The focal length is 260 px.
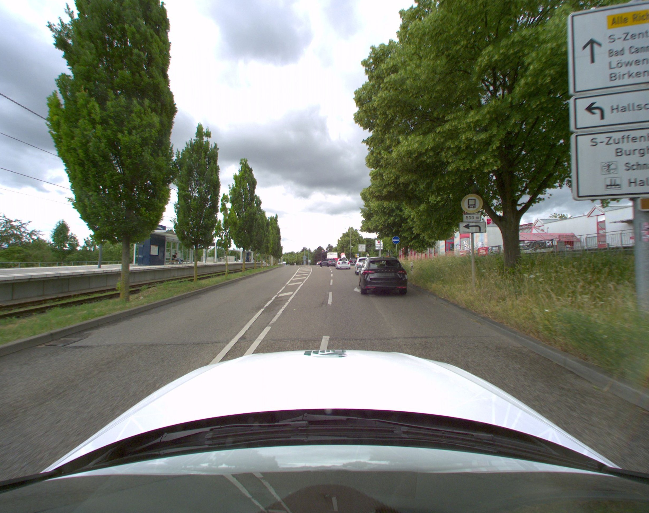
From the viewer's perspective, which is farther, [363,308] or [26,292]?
[26,292]

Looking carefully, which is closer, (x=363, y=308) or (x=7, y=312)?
(x=363, y=308)

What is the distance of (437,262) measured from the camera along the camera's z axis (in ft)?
45.7

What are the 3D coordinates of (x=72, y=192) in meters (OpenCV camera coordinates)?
(-8.28, -2.08, 8.31)

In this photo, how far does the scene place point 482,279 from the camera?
26.9 feet

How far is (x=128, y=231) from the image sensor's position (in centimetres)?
852

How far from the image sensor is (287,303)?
8.39 m

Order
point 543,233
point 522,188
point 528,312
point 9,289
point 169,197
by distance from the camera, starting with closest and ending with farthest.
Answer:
1. point 528,312
2. point 522,188
3. point 169,197
4. point 9,289
5. point 543,233

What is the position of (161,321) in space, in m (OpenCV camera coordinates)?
(-3.95, 1.57, 6.22)

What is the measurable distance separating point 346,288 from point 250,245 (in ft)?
52.2

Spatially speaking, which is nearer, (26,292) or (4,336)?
(4,336)

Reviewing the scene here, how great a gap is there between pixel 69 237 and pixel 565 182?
40.1 metres

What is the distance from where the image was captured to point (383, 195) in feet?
35.4

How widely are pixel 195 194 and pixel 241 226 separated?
9354mm

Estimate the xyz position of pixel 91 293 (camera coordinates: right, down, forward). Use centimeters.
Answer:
(-1159, 183, 1269)

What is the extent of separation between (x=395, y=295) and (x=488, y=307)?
3772mm

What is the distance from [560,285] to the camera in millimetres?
5780

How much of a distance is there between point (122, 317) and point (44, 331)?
1701mm

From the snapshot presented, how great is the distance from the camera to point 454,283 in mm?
8971

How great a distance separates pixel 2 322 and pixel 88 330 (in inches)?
168

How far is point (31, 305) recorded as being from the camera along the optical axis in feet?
32.2

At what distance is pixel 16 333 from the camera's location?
5.08 meters

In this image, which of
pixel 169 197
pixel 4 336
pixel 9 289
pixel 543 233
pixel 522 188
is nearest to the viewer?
pixel 4 336
